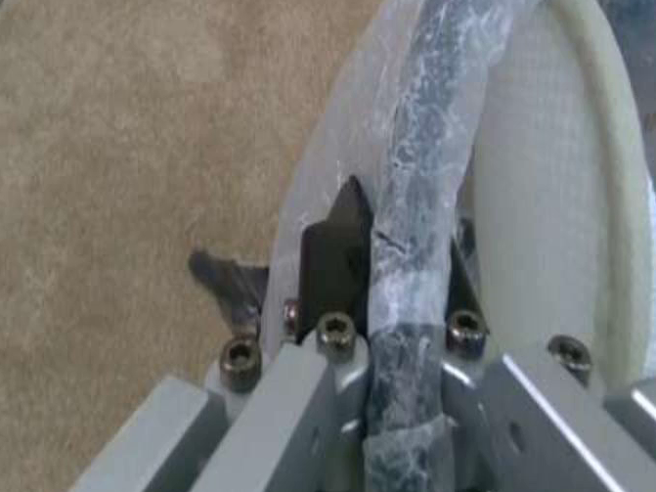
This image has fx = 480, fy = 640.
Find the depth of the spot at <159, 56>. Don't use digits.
fifty-one centimetres

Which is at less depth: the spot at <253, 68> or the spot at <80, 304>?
the spot at <80, 304>

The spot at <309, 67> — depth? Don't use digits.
fifty-three centimetres

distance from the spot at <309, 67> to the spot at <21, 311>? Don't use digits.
thirty-three centimetres

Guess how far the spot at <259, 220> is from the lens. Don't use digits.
forty-six centimetres

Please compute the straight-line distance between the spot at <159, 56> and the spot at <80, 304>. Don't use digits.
twenty-two centimetres

